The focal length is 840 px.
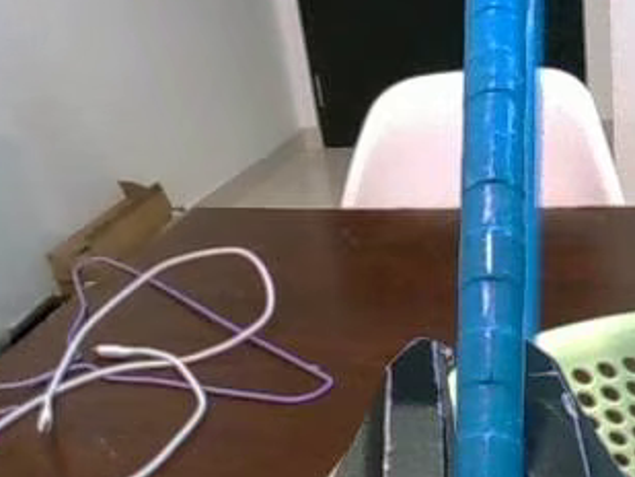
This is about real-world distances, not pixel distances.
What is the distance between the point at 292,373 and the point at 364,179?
1.322ft

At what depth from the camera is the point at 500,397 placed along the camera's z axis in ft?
0.258

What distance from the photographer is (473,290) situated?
84 millimetres

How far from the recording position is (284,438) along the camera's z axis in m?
0.510

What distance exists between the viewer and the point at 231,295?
704 millimetres

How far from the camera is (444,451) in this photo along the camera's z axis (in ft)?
0.266

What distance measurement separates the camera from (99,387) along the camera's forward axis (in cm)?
60.4

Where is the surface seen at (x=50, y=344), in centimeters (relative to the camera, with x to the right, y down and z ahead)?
(-20.6, 8.3, 67.7)

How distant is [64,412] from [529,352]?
21.16 inches

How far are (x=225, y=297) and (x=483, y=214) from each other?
2.050 feet

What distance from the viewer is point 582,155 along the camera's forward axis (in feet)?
2.750

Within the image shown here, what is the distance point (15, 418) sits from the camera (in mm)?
589

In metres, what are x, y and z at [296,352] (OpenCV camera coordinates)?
(-0.014, 0.080, 0.598)

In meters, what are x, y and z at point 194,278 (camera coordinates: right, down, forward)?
(-0.106, 0.035, 0.746)

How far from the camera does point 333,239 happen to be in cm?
77.3
